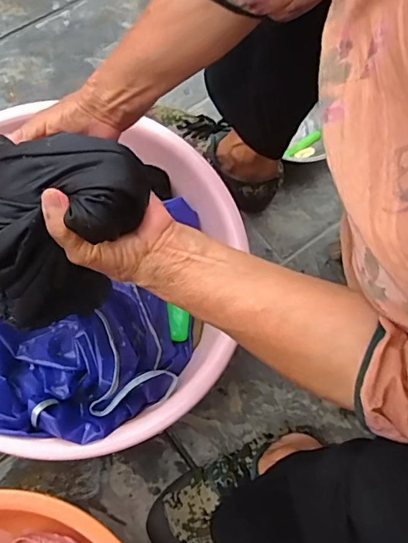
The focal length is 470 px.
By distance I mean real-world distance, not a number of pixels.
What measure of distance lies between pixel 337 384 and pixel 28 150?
0.273 m

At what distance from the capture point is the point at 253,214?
2.574 ft

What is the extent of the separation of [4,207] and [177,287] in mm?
145

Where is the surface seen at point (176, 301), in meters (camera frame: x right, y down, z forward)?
(-0.026, 0.026, 0.366)

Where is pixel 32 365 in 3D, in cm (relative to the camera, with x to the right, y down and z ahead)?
(-20.0, 10.9, 49.7)

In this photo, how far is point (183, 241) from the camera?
1.203 ft

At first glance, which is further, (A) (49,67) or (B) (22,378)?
(A) (49,67)

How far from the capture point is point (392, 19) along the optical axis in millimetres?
293

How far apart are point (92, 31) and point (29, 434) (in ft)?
2.388

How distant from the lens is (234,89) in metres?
0.627

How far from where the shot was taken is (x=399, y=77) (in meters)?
0.294

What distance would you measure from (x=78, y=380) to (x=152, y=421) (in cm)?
9.6

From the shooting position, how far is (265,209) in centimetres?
79.3

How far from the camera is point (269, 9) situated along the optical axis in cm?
39.9

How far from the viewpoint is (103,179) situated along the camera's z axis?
1.047 feet

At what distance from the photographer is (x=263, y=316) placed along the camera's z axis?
347mm

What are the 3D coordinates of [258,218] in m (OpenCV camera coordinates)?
(0.073, -0.077, 0.787)

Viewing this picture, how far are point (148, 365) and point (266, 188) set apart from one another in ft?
1.111

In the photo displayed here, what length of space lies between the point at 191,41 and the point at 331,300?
24.7cm
